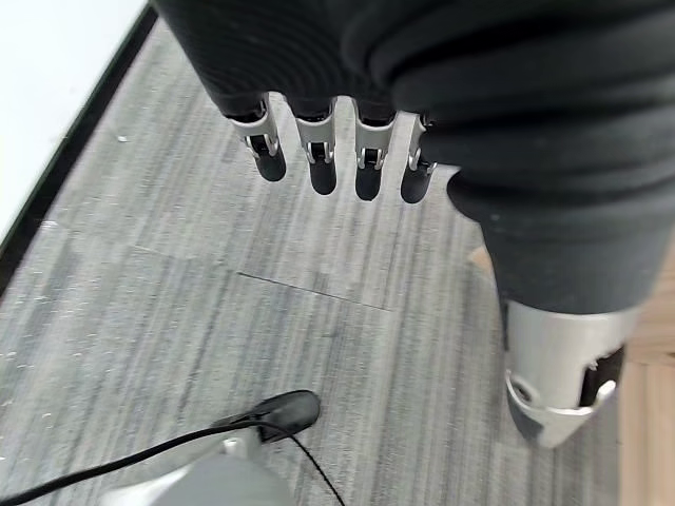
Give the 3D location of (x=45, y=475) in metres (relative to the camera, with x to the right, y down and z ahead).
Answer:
(-0.427, 0.294, 0.469)

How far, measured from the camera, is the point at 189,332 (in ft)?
1.83

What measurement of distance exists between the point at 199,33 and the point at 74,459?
2.100 feet

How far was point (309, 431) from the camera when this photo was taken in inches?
21.73

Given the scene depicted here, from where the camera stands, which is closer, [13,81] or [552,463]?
[13,81]

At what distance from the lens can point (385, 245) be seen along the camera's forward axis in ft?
2.20

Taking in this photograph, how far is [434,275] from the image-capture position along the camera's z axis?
672mm

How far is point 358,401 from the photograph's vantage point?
58.0cm

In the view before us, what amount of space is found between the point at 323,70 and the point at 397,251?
61.4cm

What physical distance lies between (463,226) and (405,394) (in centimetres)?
37.4

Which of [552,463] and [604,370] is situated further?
[552,463]

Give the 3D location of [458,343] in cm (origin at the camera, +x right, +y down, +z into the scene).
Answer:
(22.1, 13.9, 64.0)

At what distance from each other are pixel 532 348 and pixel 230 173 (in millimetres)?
674

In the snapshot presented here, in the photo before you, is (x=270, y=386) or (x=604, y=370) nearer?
(x=604, y=370)

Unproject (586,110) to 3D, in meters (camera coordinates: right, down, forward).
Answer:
(0.031, -0.021, 0.042)

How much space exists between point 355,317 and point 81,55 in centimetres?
66.8

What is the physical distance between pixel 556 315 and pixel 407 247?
0.63 metres

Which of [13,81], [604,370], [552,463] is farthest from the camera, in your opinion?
[552,463]

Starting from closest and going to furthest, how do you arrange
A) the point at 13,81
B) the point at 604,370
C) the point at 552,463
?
the point at 604,370, the point at 13,81, the point at 552,463

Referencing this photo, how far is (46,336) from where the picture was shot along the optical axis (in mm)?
520

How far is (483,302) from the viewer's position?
675 millimetres

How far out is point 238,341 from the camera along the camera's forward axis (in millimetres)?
570

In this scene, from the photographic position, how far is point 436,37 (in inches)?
1.85
